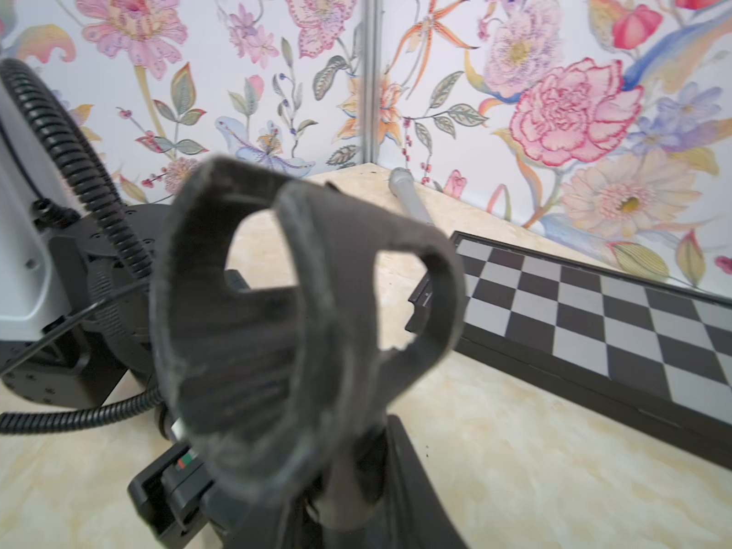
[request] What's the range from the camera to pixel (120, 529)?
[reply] 187mm
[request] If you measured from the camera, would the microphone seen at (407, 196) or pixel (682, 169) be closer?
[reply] Pixel (682, 169)
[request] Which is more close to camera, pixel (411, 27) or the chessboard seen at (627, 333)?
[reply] The chessboard seen at (627, 333)
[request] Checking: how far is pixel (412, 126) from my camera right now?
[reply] 668mm
